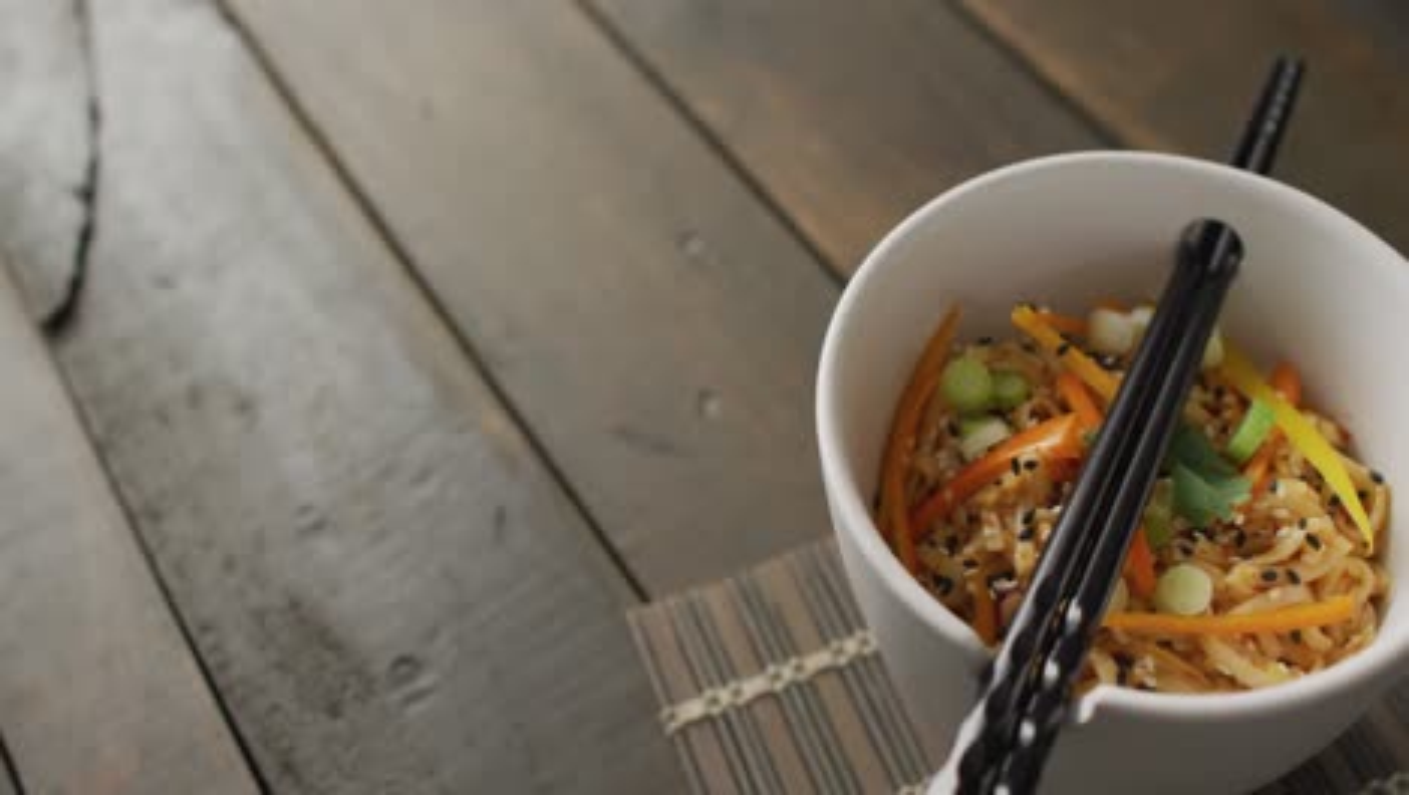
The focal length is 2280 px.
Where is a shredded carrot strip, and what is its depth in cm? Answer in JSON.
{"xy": [907, 438], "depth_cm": 45.4}
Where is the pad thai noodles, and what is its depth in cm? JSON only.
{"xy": [1202, 531], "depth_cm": 43.3}
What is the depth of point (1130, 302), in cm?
47.4
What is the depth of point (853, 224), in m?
0.580
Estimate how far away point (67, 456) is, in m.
0.569
